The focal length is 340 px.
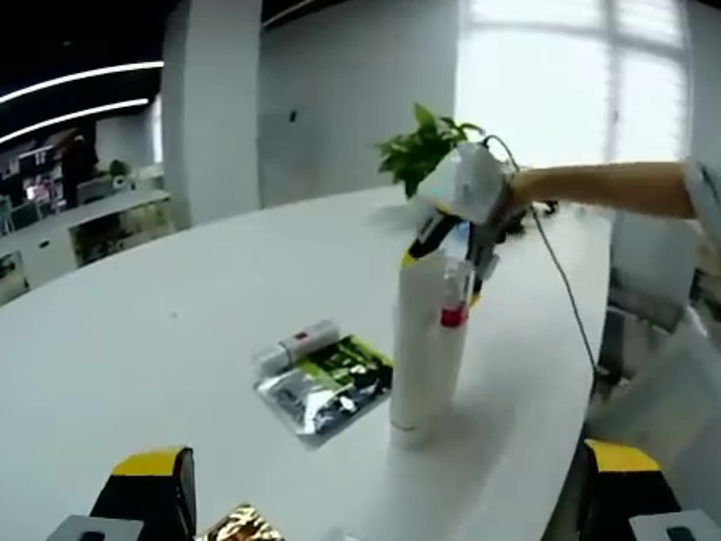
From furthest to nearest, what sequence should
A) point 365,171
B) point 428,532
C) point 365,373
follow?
point 365,171, point 365,373, point 428,532

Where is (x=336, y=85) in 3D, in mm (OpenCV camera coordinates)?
(-221, -1632, 2644)

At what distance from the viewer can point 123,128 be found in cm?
406.5

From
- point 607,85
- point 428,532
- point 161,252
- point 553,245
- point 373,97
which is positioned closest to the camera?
point 428,532

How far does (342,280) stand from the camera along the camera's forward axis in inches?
25.07

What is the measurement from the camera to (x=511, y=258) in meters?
0.778

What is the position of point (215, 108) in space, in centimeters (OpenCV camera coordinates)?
(-116.2, -132.2, 232.2)

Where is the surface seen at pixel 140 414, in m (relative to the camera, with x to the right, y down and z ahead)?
(-0.259, 0.158, 0.306)

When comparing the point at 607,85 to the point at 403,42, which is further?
the point at 403,42

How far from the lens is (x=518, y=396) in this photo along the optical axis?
343 millimetres

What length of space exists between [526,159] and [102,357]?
2368 millimetres

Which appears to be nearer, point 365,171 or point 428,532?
point 428,532

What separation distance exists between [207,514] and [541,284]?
2.271ft

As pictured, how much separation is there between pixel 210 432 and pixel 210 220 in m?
2.667

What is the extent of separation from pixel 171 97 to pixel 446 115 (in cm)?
218.7

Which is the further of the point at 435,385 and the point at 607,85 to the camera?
the point at 607,85

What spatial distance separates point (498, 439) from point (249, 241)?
78.3cm

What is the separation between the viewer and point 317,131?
9.505 feet

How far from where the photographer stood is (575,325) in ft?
1.587

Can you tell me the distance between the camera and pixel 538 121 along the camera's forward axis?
73.42 inches

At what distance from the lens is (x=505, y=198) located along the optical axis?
1.085 feet

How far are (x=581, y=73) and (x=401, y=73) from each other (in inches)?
52.16

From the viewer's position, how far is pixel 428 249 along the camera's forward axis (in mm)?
416
